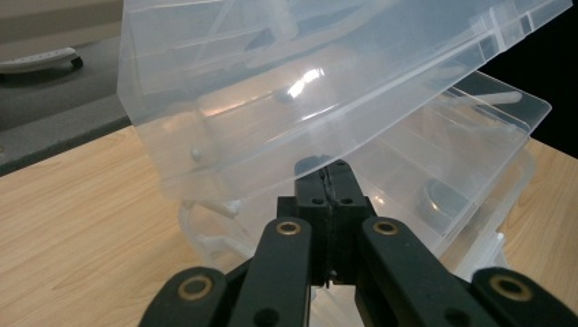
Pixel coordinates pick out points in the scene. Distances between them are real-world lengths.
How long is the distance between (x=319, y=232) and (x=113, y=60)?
192.2cm

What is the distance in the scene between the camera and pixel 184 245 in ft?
1.024

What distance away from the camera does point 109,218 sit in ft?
1.068

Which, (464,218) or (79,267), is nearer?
(79,267)

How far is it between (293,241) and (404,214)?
31.9 cm

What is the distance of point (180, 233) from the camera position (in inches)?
12.65

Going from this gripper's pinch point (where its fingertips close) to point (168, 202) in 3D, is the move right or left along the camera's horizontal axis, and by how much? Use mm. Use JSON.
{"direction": "left", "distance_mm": 152}

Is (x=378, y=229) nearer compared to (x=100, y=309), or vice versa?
(x=378, y=229)

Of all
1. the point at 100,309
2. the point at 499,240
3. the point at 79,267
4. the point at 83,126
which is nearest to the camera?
the point at 499,240

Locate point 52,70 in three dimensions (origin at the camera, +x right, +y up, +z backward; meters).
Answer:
(-1.214, 0.479, -1.503)

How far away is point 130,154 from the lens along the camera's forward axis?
0.393 metres

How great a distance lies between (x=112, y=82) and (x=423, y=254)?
1746 mm

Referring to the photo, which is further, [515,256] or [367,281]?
[515,256]

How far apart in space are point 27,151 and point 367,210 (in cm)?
146.7

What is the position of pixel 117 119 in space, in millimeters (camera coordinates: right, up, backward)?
(-760, 197, -1303)

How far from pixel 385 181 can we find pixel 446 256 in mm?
107

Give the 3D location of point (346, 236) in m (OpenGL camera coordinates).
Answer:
(0.016, -0.020, -0.082)

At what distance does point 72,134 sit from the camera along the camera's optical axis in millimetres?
1212

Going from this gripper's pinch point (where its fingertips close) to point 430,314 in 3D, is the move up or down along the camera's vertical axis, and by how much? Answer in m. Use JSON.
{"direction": "down", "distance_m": 0.017}

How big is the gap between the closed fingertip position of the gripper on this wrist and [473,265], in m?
0.179

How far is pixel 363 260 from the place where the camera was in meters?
0.076

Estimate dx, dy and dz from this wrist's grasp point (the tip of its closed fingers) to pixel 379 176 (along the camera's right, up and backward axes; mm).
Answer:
(105, -9, -261)

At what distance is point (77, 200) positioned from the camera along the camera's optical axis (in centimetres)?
33.7

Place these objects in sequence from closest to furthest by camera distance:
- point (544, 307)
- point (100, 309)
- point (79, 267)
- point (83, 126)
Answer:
point (544, 307), point (100, 309), point (79, 267), point (83, 126)

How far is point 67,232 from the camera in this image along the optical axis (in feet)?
1.017

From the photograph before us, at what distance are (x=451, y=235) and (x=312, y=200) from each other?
0.325 m

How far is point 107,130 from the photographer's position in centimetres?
124.8
